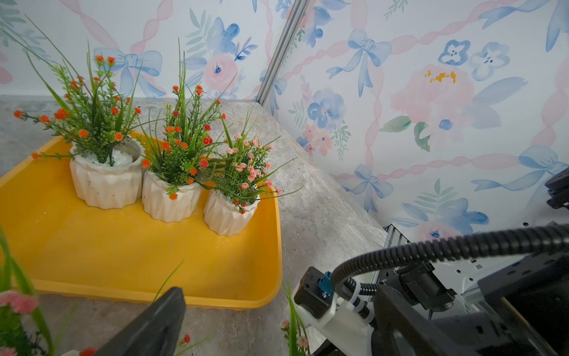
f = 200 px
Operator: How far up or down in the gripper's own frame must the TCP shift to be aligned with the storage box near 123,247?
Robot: Down by 0.122 metres
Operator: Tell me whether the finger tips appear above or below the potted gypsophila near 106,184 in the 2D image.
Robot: Below
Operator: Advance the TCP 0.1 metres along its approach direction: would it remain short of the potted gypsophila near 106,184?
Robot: Yes
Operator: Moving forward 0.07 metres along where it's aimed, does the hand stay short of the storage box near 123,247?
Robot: Yes
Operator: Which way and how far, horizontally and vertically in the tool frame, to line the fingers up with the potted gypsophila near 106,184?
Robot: Left by 0.245 metres; down by 0.042 metres
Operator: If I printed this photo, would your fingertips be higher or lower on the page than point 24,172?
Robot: Lower
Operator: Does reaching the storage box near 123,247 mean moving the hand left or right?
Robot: Left
